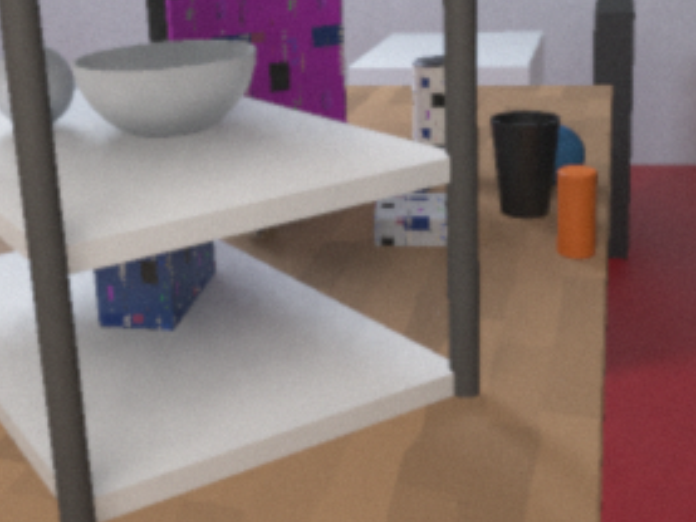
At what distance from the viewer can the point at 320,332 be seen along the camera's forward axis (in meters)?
0.765

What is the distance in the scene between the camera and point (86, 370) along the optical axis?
0.710 m

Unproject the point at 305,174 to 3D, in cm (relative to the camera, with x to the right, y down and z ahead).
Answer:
(-2.6, -5.3, 62.5)

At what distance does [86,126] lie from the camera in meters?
0.778

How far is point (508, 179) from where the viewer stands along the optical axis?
3.398 ft

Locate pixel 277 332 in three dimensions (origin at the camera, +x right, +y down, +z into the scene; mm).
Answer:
(-52, 53, 765)

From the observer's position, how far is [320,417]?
648 millimetres

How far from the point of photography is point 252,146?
0.696m

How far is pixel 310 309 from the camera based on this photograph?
80.4 centimetres

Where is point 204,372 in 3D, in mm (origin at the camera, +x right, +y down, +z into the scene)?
(-98, 77, 705)

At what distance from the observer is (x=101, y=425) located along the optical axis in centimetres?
63.9

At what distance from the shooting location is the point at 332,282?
900 millimetres
